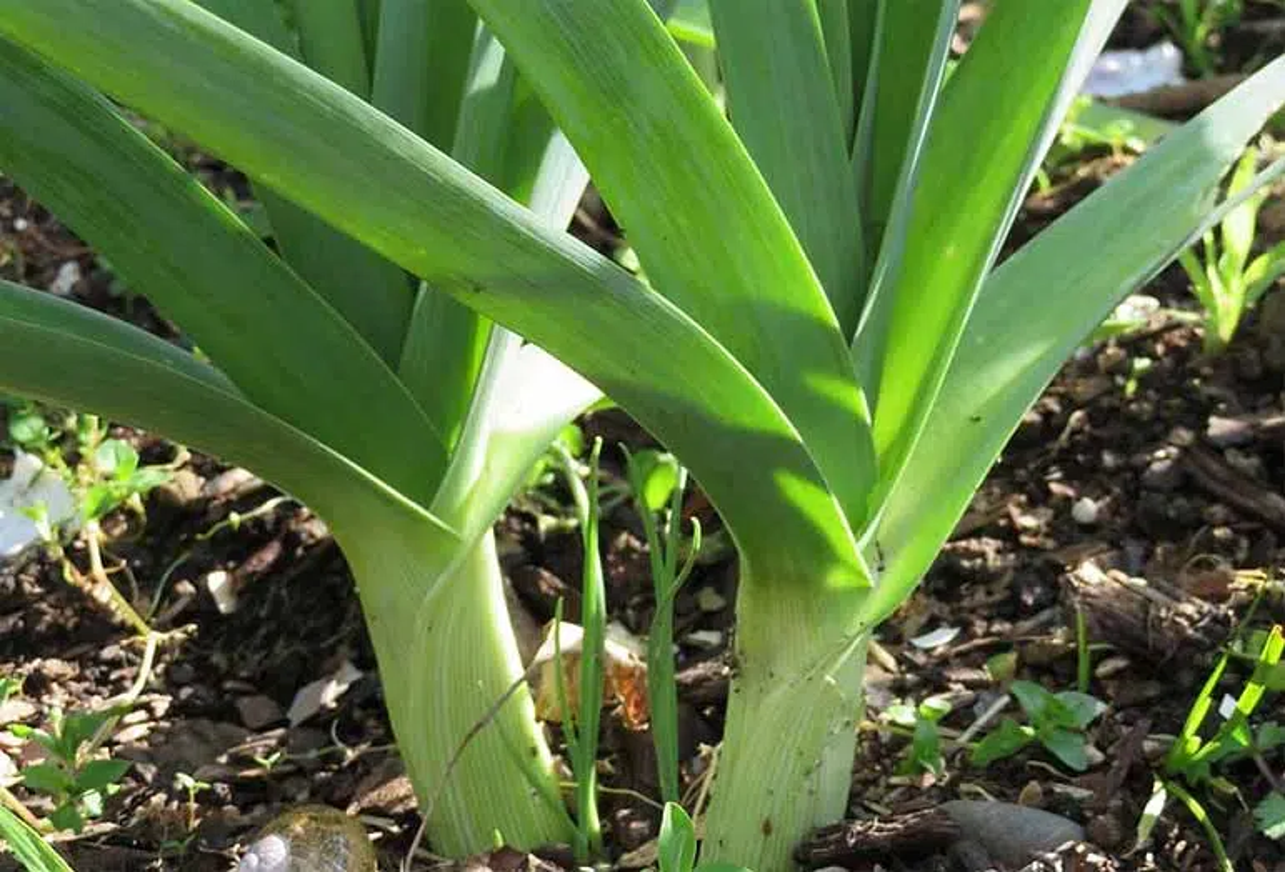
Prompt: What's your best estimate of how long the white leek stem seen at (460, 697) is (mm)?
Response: 85 millimetres or so.

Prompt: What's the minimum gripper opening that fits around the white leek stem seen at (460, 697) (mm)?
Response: 37 millimetres or so.

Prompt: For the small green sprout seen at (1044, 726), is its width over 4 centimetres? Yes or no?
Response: no

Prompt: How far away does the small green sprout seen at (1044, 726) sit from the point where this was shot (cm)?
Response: 73.7 centimetres, roughly.

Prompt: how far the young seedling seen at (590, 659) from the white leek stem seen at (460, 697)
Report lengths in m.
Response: Estimated: 0.038 metres.

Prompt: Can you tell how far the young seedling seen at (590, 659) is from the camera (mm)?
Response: 686 millimetres from the camera.

